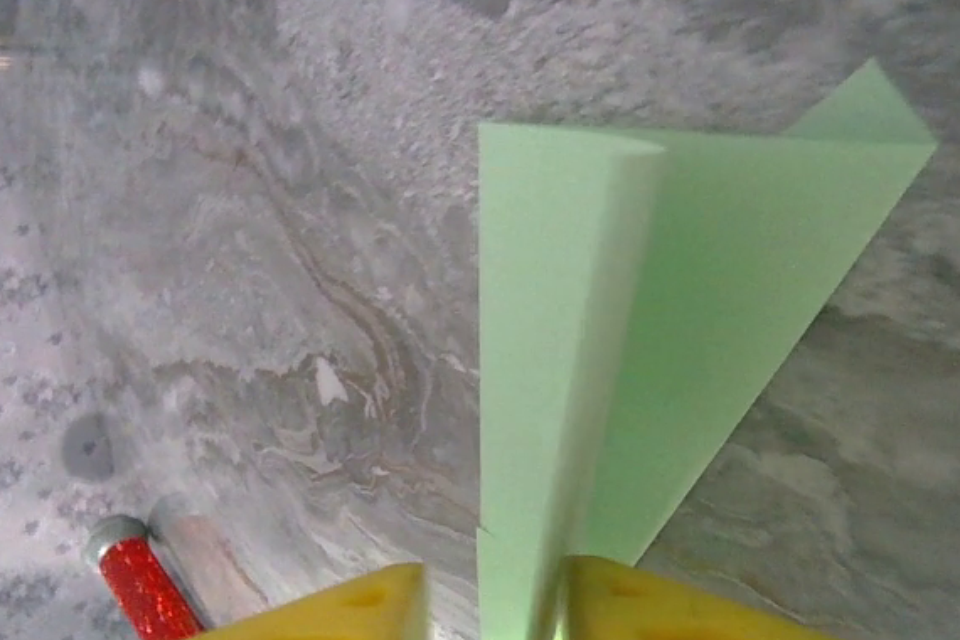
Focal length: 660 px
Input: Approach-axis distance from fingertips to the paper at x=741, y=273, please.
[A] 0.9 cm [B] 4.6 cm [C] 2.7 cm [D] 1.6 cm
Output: [C]
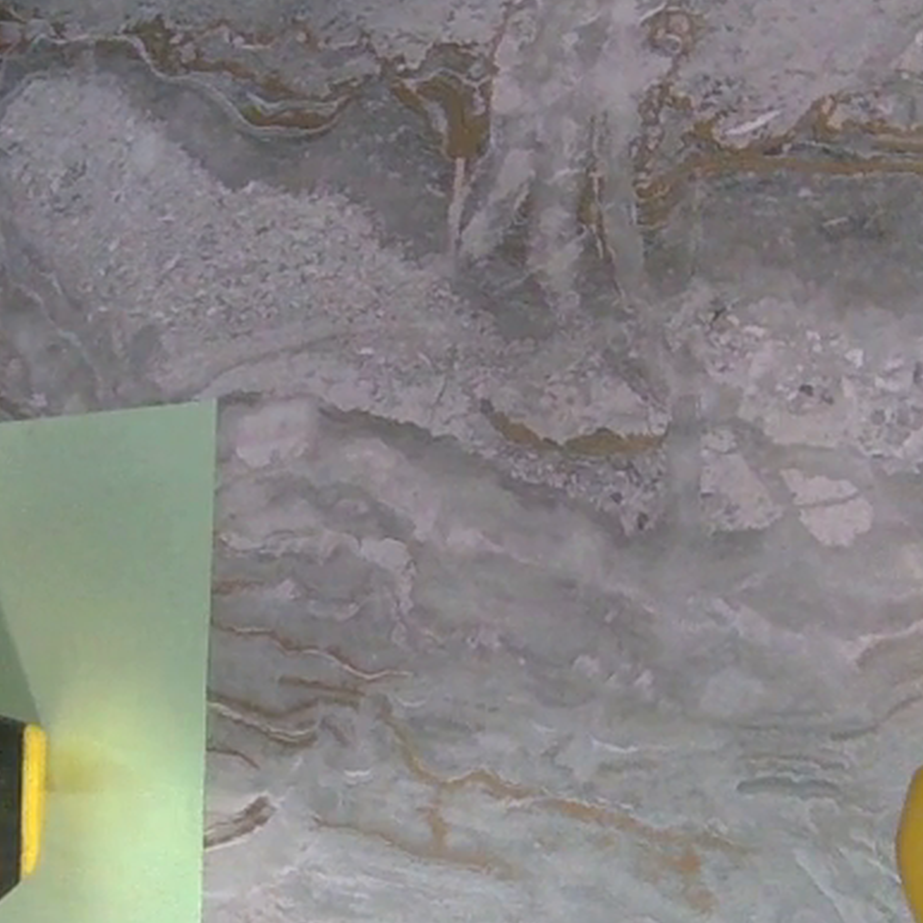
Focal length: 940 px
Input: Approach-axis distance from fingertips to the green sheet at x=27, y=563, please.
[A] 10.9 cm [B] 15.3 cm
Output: [B]
